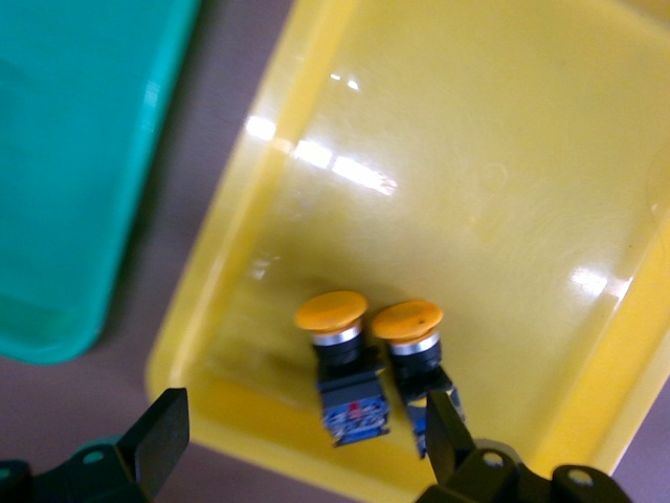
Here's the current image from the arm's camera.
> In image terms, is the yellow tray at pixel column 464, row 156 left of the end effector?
No.
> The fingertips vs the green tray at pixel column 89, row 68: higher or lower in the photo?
Lower.
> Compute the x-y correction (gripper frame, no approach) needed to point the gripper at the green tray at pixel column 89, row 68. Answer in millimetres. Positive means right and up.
-116, 148
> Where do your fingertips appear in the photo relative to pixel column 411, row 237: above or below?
Below.
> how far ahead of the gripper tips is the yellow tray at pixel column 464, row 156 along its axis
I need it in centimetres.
7.4
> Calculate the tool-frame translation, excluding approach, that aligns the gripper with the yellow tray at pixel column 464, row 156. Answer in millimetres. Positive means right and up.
82, 106
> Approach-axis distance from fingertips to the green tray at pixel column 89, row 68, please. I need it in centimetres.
6.0
